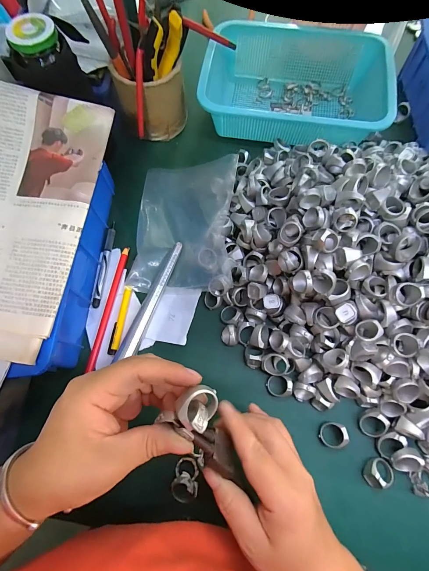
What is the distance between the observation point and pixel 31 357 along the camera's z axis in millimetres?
253

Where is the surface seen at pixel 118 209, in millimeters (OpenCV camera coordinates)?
(-138, -109, 412)

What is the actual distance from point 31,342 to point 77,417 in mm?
117

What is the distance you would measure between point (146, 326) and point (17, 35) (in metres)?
0.326

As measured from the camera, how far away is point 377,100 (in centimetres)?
41.7

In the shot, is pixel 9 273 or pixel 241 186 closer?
pixel 9 273

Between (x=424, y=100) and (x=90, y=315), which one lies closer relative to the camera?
(x=90, y=315)

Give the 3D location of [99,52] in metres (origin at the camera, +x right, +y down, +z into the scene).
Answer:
(-0.154, -0.312, 0.384)

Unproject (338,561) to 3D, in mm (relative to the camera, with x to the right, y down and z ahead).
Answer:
(90, 200, 208)

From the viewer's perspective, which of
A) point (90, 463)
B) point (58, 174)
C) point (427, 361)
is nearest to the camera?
point (90, 463)

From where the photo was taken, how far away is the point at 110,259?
386 millimetres

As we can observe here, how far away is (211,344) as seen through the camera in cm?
34.4

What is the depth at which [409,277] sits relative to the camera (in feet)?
0.992

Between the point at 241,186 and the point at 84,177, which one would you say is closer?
the point at 84,177

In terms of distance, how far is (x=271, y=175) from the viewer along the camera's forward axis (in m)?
0.373

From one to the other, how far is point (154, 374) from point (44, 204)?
22.0 cm

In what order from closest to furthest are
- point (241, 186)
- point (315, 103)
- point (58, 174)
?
1. point (58, 174)
2. point (241, 186)
3. point (315, 103)

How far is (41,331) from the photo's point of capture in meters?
0.255

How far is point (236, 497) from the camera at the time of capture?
208mm

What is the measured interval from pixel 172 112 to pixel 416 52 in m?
0.394

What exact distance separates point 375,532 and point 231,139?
51.6 centimetres

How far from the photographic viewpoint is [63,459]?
164 mm

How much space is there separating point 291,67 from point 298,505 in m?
0.596
